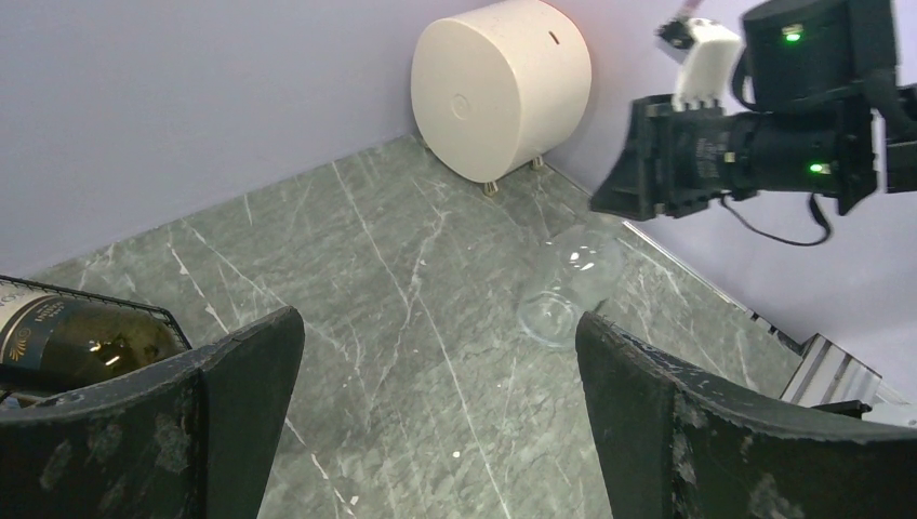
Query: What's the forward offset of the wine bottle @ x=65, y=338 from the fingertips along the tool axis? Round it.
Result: Still 3 in.
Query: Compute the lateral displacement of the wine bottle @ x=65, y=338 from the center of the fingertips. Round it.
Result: Just about 11 in left.
